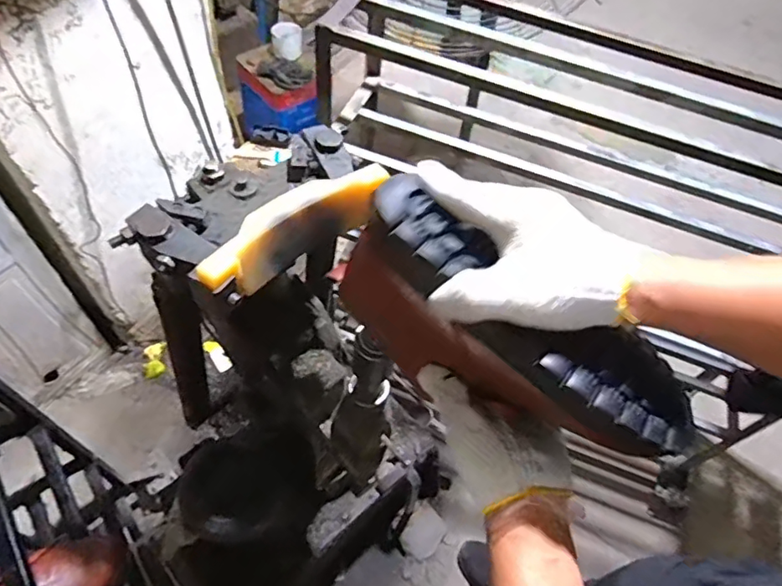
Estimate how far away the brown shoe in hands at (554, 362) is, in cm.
41.7
